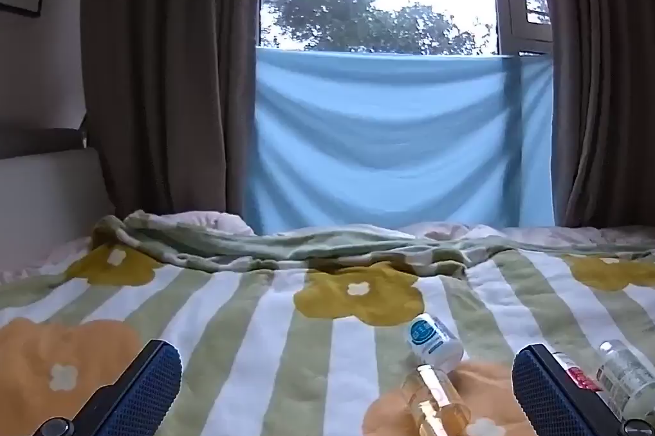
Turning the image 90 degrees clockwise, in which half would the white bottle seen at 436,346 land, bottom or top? bottom
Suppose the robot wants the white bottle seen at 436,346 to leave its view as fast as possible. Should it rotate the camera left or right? left
